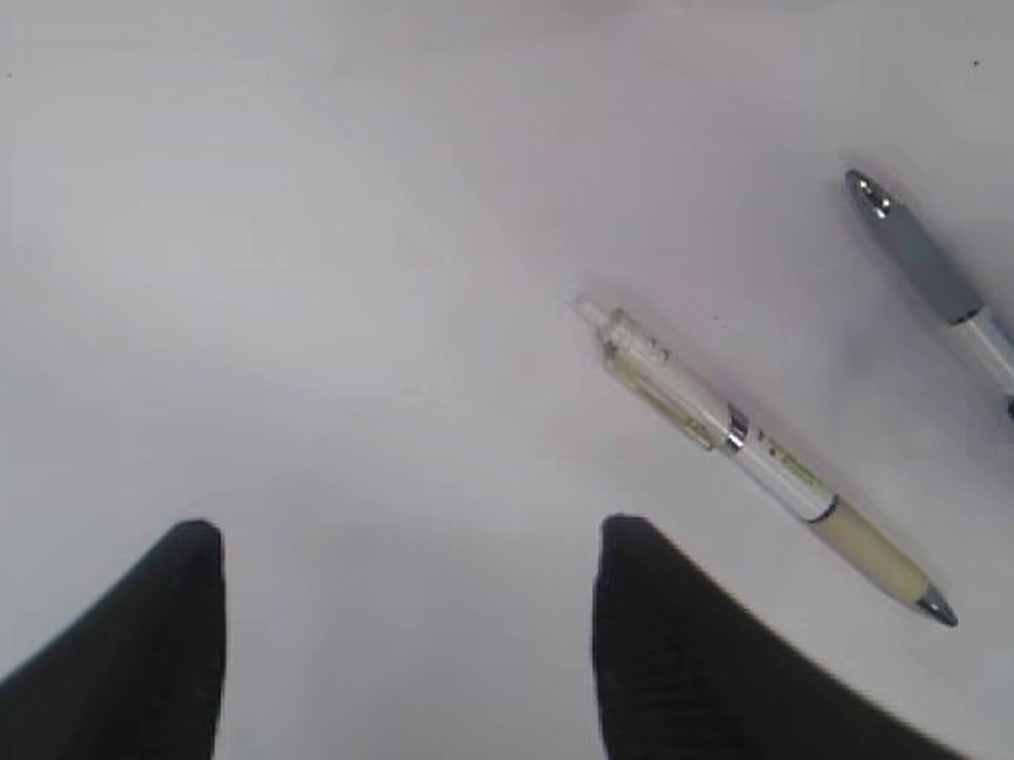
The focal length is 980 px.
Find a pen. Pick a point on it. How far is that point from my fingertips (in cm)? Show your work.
Where the fingertips would meet: pixel (413, 589), depth ≈ 12.0 cm
Pen: pixel (639, 359), depth ≈ 28.1 cm
Ahead = object depth − fingertip depth = 28.1 − 12.0 = 16.1 cm
Right of the fingertips ≈ 6.8 cm
Down from the fingertips ≈ -2.4 cm
Total distance = √(ahead² + right² + down²) = √(16.1² + 6.8² + (-2.4)²) = 17.6 cm
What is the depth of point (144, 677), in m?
0.087
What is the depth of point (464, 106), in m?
0.286
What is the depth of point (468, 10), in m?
0.288
